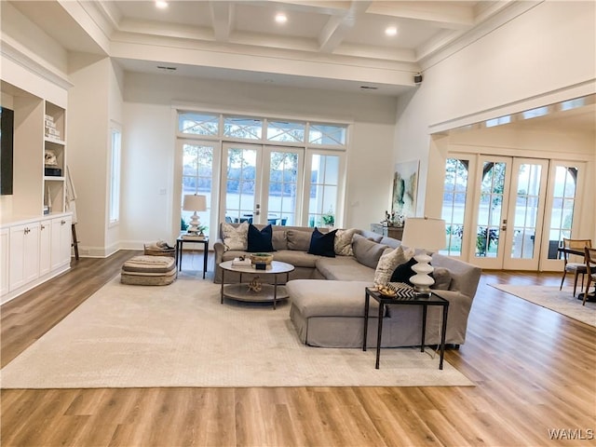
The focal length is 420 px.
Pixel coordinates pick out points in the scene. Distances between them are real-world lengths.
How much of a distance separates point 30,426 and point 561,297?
654 cm

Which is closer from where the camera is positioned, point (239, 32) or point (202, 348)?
point (202, 348)

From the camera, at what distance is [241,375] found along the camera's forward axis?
9.89 feet

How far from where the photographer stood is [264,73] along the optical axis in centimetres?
728

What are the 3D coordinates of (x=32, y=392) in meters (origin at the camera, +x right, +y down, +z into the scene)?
(-1.68, 1.07, 2.64)

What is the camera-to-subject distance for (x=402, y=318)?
3.71 meters

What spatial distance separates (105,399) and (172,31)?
19.5 feet

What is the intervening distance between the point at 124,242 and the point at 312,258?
4.22m

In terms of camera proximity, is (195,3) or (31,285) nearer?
(31,285)

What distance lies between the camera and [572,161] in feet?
27.6

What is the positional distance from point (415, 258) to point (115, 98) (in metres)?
6.18

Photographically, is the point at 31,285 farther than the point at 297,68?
No

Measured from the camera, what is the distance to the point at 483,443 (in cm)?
238

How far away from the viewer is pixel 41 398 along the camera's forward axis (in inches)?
102

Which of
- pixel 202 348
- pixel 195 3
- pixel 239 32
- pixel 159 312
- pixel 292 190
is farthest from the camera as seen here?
pixel 292 190

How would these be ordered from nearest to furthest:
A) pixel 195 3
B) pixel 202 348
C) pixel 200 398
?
pixel 200 398 → pixel 202 348 → pixel 195 3

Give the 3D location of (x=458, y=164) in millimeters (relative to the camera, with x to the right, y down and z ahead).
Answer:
(3114, -1146, 8102)

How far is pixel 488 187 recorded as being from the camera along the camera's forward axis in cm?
821

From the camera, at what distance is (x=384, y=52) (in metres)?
7.34

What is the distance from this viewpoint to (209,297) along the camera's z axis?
16.4 ft

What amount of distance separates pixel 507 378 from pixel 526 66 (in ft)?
11.2

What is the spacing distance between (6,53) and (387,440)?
4987 millimetres

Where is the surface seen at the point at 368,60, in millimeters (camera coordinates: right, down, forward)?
(1248, -2901, 7418)
